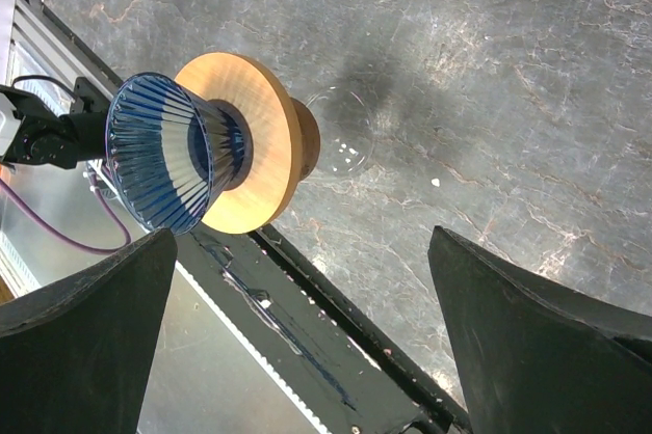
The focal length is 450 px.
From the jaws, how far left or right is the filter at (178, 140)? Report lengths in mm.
86 mm to the left

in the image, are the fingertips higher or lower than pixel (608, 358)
higher

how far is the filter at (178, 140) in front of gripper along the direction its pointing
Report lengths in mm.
139 mm

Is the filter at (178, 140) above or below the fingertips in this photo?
above

